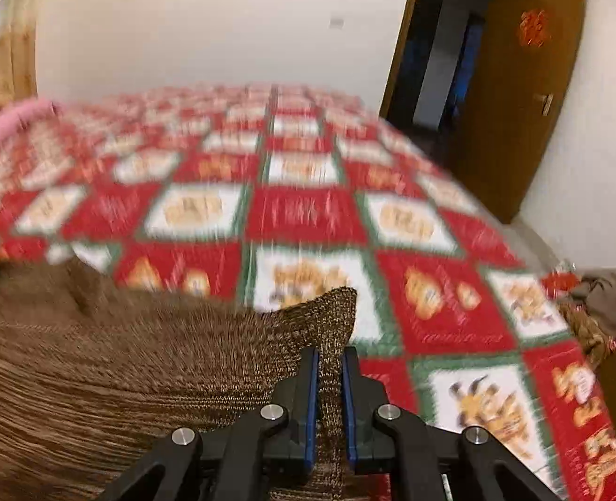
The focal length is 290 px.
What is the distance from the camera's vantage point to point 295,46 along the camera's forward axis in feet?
5.191

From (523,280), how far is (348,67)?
2.006 m

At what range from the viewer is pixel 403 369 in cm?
13.9

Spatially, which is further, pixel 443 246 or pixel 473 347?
pixel 443 246

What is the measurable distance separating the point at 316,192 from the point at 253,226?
84mm

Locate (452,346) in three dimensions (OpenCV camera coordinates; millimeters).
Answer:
(89, 58, 154)

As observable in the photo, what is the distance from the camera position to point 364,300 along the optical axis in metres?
0.177

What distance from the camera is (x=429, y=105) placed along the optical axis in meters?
3.481

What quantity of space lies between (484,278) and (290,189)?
20.0cm

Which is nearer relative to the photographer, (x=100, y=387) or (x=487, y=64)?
(x=100, y=387)

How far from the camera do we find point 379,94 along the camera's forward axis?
6.169ft

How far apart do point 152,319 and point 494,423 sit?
0.196 m

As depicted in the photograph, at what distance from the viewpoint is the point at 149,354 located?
0.115 metres

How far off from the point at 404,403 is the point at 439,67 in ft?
14.296

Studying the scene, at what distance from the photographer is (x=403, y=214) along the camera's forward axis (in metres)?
0.272

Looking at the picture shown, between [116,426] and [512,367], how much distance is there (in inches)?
8.90

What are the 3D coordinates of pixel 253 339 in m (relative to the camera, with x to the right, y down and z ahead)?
(-0.025, 0.040, 0.123)

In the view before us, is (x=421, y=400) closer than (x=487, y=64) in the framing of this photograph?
Yes

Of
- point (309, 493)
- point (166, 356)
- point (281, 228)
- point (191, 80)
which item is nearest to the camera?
point (309, 493)

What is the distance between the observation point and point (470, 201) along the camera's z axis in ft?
1.155

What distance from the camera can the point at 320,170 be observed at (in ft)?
1.075

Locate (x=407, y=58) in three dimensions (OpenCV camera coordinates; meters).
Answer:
(1.229, -2.544, 2.995)

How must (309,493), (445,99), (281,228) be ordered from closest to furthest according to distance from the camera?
1. (309,493)
2. (281,228)
3. (445,99)
